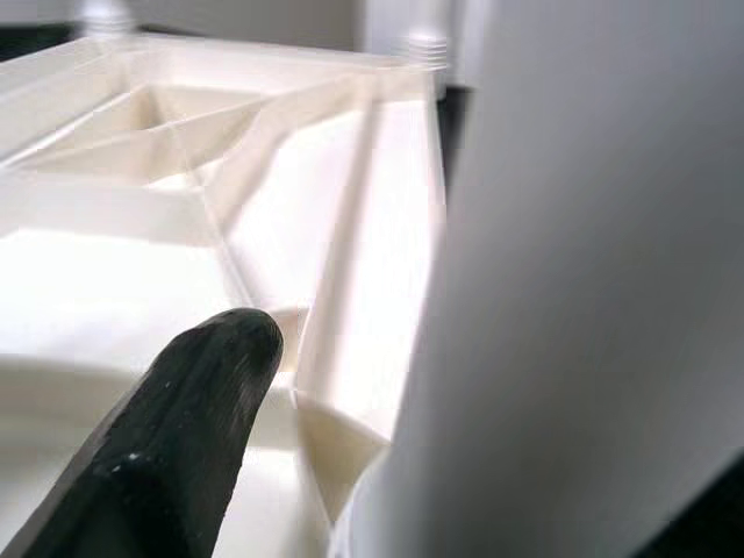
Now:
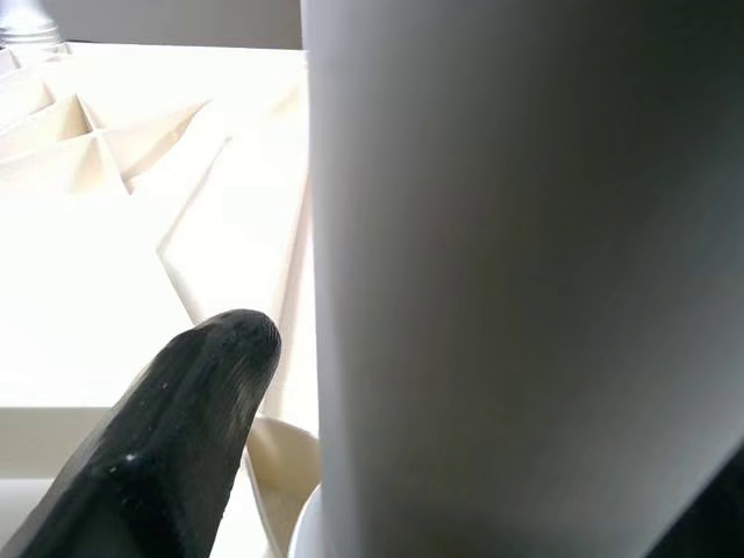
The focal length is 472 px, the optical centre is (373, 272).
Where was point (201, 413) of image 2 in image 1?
on the gripper
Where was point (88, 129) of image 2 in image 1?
[161, 120]
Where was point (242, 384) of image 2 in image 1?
on the gripper
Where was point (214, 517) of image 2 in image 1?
on the gripper
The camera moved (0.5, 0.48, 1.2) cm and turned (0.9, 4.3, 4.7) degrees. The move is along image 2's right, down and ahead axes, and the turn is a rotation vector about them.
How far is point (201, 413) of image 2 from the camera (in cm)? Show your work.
In image 1: it moves with the camera, so can't triangulate
Depth by eye ≈ 6.5 cm
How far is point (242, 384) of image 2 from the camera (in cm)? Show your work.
In image 1: it moves with the camera, so can't triangulate
Depth by eye ≈ 7.4 cm
